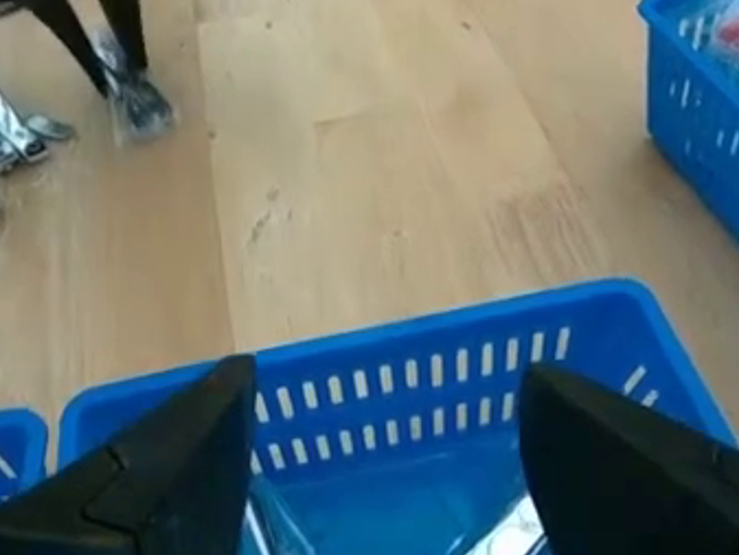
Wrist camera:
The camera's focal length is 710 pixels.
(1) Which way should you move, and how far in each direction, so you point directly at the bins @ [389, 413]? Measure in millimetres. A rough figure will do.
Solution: Right 11 millimeters, down 56 millimeters
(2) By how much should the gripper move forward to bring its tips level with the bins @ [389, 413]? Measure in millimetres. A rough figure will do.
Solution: About 79 millimeters
